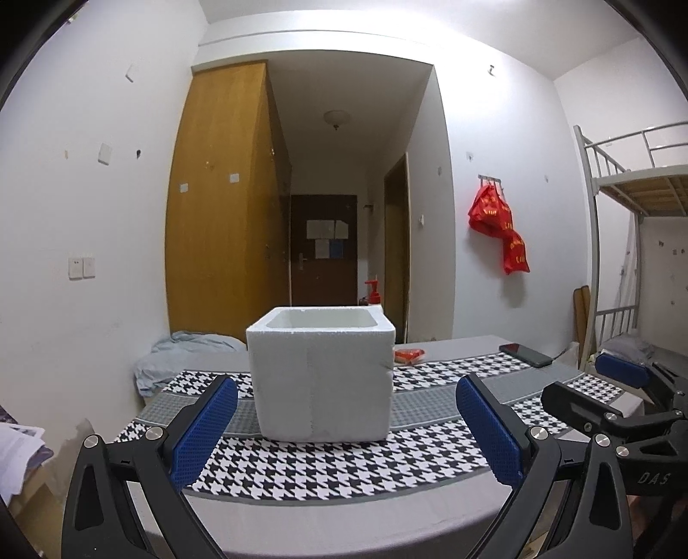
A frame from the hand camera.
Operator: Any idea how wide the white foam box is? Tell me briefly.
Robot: 172 mm wide.
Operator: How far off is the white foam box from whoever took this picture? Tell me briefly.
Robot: Maybe 302 mm.
